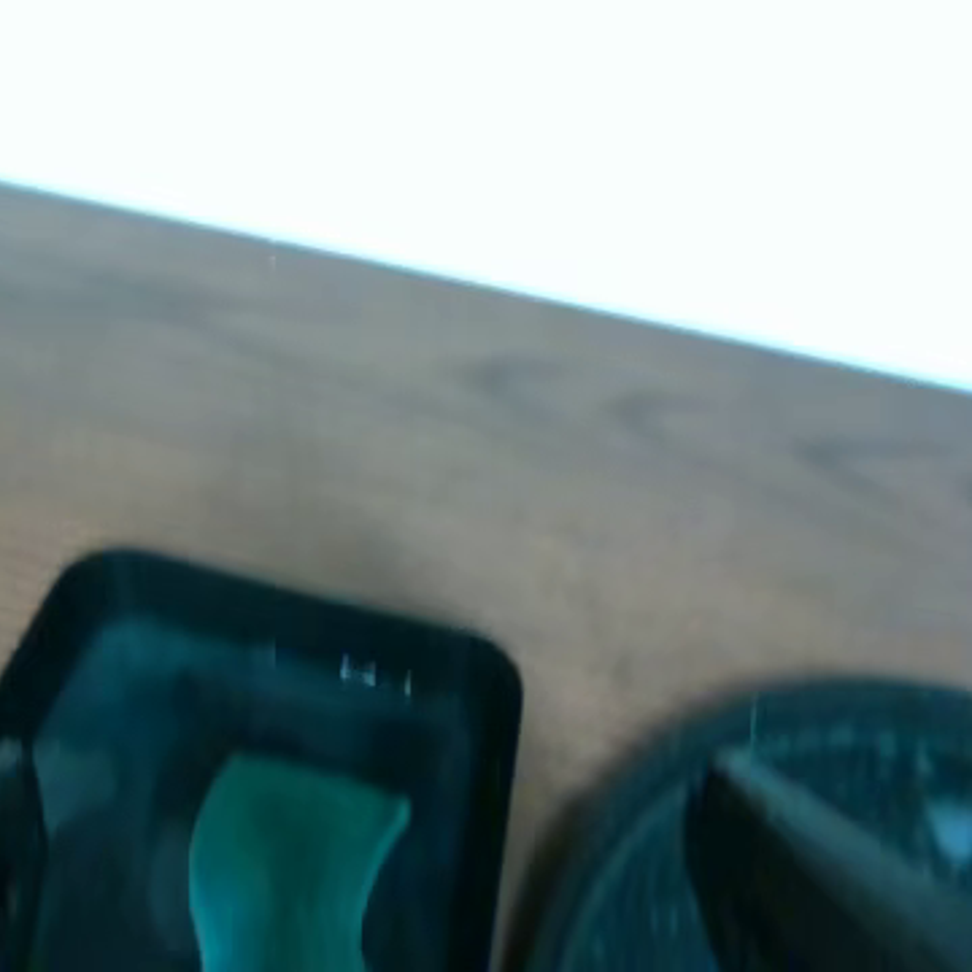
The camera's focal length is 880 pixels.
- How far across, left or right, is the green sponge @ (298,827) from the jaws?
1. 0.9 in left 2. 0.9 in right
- 1
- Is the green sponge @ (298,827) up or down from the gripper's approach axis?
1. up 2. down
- 2
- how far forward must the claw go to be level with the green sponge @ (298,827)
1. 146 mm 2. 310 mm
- 1
